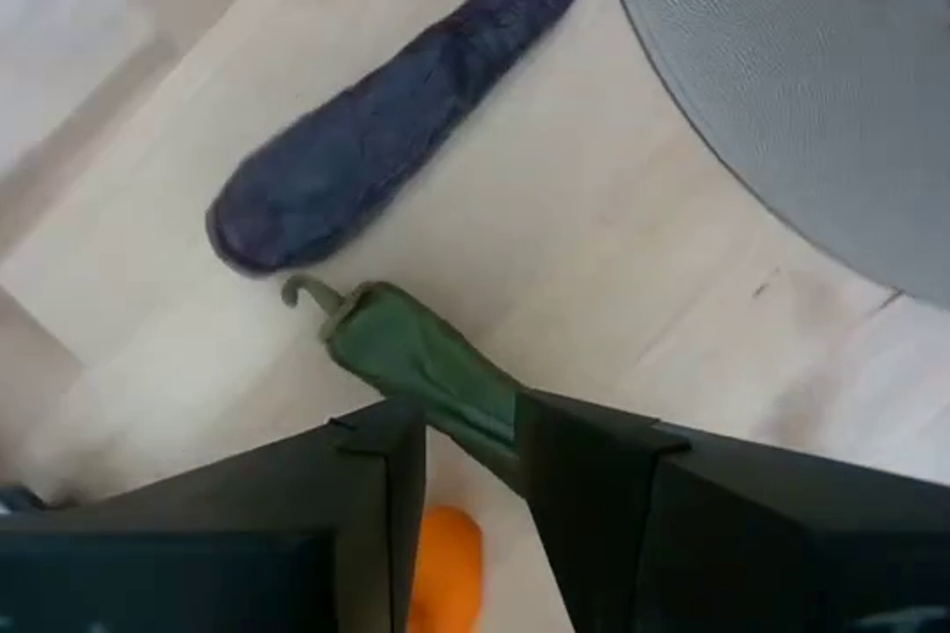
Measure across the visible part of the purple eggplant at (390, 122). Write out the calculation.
Physical span ≈ 3.6 cm
Edge pixels: (359, 83), (424, 164)
Apparent span = sqrt((424 - 359)^2 + (164 - 83)^2) = 104 px
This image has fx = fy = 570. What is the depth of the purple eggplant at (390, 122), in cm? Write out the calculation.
Distance = focal length * physical span / apparent span = 570 * 3.6 / 104 = 19.7 cm
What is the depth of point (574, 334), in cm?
23.5
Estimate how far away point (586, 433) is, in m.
0.083
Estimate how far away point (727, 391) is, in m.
0.242
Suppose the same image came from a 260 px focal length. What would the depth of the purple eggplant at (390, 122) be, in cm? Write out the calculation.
Distance = focal length * physical span / apparent span = 260 * 3.6 / 104 = 9.0 cm
